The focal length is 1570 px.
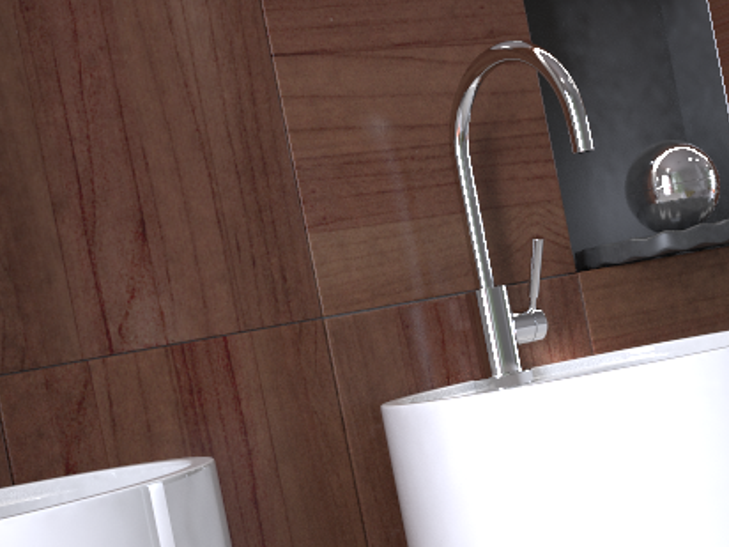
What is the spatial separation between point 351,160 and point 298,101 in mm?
74

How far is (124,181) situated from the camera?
1.36 m

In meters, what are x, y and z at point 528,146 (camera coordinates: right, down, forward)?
(0.17, -0.13, 1.61)

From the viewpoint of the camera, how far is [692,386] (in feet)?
3.77

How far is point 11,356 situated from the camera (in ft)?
4.20

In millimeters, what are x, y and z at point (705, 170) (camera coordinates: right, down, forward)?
(363, -109, 1661)

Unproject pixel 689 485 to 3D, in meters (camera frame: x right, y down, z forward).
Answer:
(0.24, 0.16, 1.15)

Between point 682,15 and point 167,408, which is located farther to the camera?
point 682,15

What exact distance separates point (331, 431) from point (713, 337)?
384mm

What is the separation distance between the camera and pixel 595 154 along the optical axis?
182cm

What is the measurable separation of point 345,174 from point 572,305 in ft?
0.96

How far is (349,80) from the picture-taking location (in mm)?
1501

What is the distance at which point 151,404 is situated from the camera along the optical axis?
4.40ft

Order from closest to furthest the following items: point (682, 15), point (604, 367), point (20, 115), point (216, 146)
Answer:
point (20, 115) → point (216, 146) → point (604, 367) → point (682, 15)

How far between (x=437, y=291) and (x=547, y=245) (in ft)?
0.50

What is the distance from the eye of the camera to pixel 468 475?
121 centimetres

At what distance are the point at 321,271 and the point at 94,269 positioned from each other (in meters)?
0.22

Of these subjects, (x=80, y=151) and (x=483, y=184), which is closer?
(x=80, y=151)

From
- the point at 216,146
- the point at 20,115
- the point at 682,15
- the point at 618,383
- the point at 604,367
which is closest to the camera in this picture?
the point at 618,383

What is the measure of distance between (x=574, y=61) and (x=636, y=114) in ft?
0.35

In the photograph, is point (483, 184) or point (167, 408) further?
point (483, 184)

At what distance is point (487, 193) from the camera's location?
61.9 inches

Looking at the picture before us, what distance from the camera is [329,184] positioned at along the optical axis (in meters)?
1.47
